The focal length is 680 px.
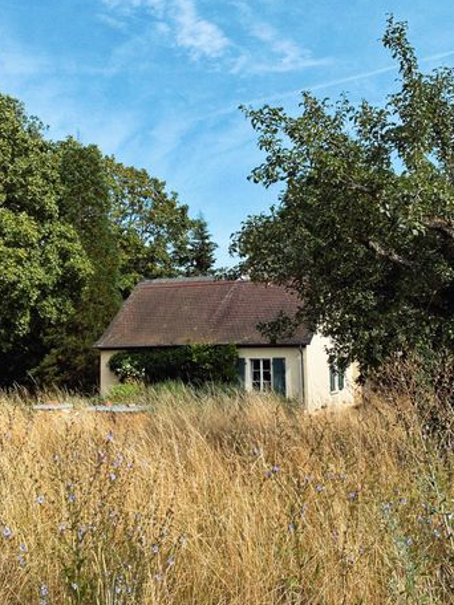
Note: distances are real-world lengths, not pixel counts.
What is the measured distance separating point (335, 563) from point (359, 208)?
164 inches

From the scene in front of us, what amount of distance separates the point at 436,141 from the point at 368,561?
5092mm

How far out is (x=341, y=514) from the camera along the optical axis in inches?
146

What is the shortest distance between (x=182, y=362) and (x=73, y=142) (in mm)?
10850

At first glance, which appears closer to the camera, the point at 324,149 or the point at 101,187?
the point at 324,149

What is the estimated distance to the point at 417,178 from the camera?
5.89m

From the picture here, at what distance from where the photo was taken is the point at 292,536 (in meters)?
3.51

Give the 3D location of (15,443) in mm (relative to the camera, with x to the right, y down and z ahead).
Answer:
(-1775, 1186, 5821)

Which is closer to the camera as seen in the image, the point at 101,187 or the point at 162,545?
the point at 162,545

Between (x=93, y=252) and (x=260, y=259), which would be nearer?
(x=260, y=259)

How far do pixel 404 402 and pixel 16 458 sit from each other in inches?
130

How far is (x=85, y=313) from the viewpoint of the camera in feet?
90.6

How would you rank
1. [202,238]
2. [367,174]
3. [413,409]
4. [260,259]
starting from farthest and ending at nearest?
[202,238] → [260,259] → [367,174] → [413,409]

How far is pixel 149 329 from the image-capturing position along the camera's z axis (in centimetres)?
2607

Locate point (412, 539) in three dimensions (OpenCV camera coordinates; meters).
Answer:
(0.96, 1.23, 3.52)

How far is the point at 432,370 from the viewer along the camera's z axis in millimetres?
6479

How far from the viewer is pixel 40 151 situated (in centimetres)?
2465

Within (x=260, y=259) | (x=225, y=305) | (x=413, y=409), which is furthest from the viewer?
(x=225, y=305)

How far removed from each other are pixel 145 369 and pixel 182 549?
846 inches

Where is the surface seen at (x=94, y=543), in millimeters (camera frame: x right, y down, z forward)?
(-627, 1146, 3294)

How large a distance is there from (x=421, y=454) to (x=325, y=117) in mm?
3811

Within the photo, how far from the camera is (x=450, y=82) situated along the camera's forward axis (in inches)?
287

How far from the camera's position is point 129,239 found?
3893 cm
